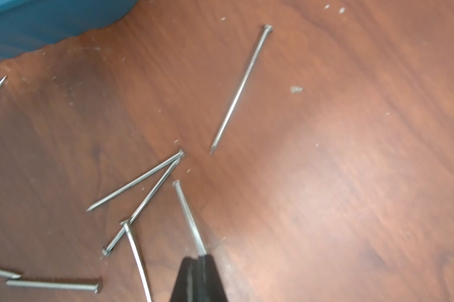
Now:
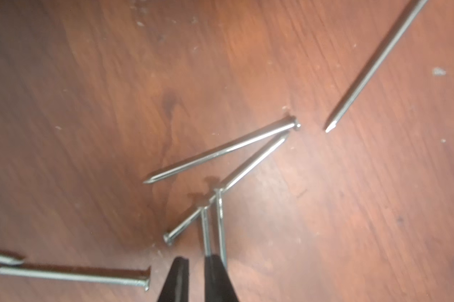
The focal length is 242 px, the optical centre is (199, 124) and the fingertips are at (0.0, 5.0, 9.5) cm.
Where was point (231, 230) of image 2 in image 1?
[155, 241]
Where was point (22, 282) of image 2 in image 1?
[23, 291]
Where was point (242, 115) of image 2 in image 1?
[146, 152]
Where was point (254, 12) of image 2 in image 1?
[142, 78]
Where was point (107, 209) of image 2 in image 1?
[68, 233]
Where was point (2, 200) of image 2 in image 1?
[6, 233]
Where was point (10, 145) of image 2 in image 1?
[7, 195]
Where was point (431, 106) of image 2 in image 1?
[297, 118]
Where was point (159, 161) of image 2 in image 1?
[96, 194]
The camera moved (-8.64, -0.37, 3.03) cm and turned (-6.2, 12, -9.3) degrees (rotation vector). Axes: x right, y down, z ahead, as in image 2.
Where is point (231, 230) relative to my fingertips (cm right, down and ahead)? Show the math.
In image 1: (155, 241)
Lens distortion: small
Without the rotation = (155, 241) rotated by (6.2, -12, 9.3) degrees = (86, 204)
Parallax in x = 86 - 231 = -145 px
Pixels from centre = 86 - 199 = -113 px
Depth = (focal length · move right - pixels from centre · move ahead) / parallax = (242 · (-8.64) - (-113) · 3.03) / (-145) = (-2090.88 - (-342.39)) / (-145) = -1748.49 / (-145) = 12.1 cm
Right of the camera ≈ 1.6 cm
Down from the camera ≈ 5.0 cm
Offset = (right, down, depth) - fingertips = (1.6, 5.0, 12.1) - (0.0, 5.0, 9.5) = (1.6, 0.0, 2.6) cm
Is that point where the fingertips would close? no
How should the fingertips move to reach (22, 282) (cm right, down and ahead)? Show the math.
In image 1: (23, 291)
Lens distortion: small
Without the rotation = (23, 291) rotated by (6.2, -12, 9.3) degrees = (-82, 247)
Parallax in x = -82 - 22 = -104 px
Pixels from centre = -82 - 199 = -281 px
Depth = (focal length · move right - pixels from centre · move ahead) / parallax = (242 · (-8.64) - (-281) · 3.03) / (-104) = (-2090.88 - (-851.43)) / (-104) = -1239.45 / (-104) = 11.9 cm
Right of the camera ≈ -8.7 cm
Down from the camera ≈ 7.3 cm
Offset = (right, down, depth) - fingertips = (-8.7, 7.3, 11.9) - (0.0, 5.0, 9.5) = (-8.7, 2.3, 2.4) cm
Is that point where the fingertips would close? no
